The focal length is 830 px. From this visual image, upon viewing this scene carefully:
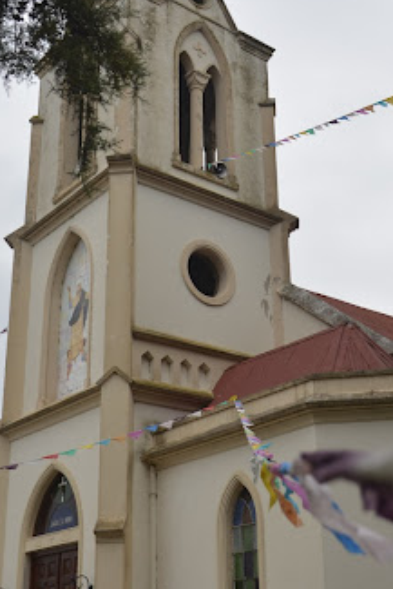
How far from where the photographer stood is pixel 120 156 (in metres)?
15.0

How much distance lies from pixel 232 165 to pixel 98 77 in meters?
8.57

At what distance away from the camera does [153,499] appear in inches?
520

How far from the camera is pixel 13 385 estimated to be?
16.3 meters

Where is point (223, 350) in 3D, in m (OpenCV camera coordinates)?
(0.49, 1.01, 15.01)

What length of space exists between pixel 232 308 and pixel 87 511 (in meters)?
4.70

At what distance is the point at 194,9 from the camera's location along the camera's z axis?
18279 millimetres

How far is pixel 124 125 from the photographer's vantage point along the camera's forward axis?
1571cm

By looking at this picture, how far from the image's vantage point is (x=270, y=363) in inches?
543

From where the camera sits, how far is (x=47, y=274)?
16596 millimetres

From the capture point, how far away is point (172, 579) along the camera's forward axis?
41.2 feet

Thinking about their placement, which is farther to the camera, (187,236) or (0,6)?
(187,236)

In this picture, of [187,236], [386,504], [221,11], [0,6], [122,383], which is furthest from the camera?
[221,11]

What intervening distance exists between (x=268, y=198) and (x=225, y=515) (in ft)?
25.2

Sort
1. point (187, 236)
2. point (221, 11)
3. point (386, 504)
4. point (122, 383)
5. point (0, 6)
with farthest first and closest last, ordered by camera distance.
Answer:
point (221, 11) > point (187, 236) > point (122, 383) > point (0, 6) > point (386, 504)

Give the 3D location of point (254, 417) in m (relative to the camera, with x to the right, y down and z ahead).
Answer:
(0.81, 1.71, 11.58)

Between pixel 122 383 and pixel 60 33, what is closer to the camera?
pixel 60 33

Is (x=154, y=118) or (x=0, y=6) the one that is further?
(x=154, y=118)

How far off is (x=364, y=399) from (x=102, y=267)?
612 cm

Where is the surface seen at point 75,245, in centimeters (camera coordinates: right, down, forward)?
(-237, -96, 1642)

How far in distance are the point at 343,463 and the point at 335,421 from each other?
28.7 ft

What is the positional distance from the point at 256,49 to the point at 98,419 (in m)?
9.94

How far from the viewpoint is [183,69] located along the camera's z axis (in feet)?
59.3
